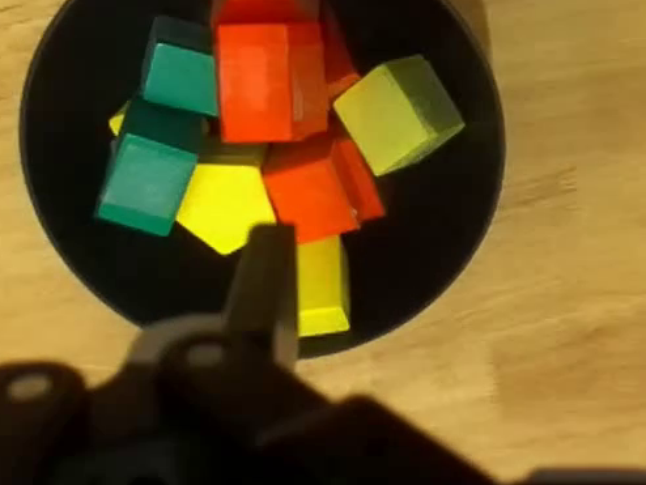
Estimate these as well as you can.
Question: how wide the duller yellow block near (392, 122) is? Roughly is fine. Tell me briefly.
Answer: I'd say 40 millimeters.

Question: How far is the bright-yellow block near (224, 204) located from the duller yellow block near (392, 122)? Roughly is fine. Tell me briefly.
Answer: They're about 72 millimeters apart.

